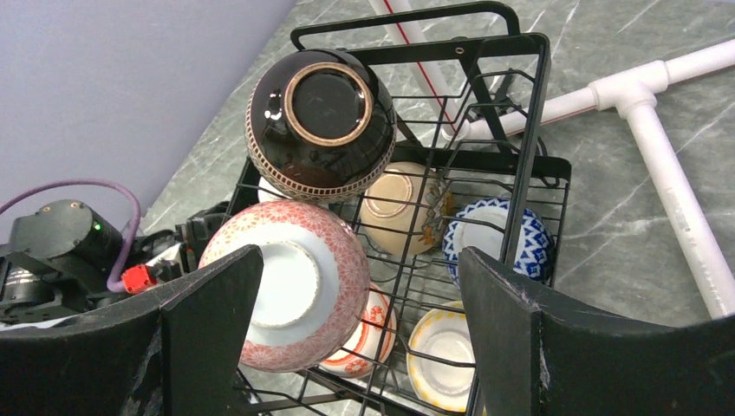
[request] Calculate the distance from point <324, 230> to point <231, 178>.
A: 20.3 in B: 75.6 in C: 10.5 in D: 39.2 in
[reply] A
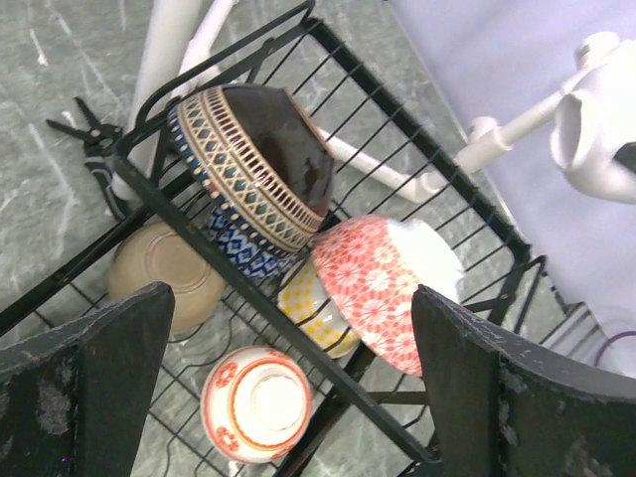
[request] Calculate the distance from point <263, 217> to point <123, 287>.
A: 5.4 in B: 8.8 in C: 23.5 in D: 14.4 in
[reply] B
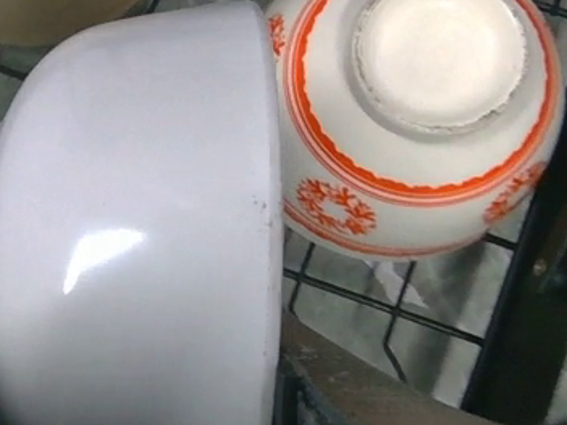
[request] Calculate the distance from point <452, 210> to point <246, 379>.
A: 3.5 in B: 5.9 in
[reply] B
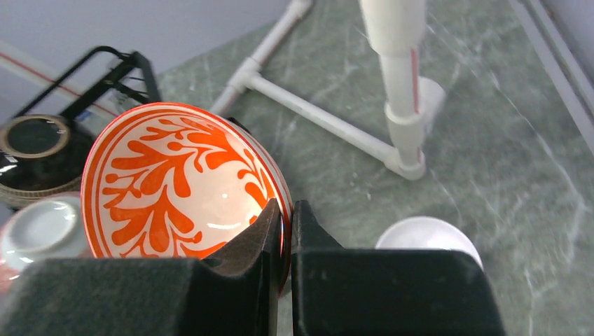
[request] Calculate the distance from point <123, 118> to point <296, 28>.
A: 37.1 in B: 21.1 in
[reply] B
